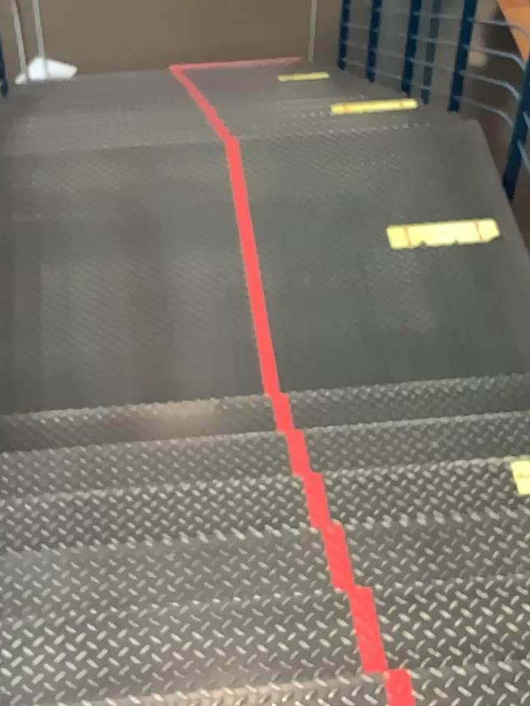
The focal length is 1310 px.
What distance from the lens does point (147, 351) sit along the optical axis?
4.43 m

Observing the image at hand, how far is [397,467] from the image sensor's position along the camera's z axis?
11.8 ft

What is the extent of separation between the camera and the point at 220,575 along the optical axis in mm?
2954

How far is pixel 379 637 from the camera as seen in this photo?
107 inches

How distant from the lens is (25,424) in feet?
13.1

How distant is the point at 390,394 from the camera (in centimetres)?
415

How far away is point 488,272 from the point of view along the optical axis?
4804 mm

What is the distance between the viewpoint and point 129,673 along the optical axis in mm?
2588

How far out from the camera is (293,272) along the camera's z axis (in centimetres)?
472
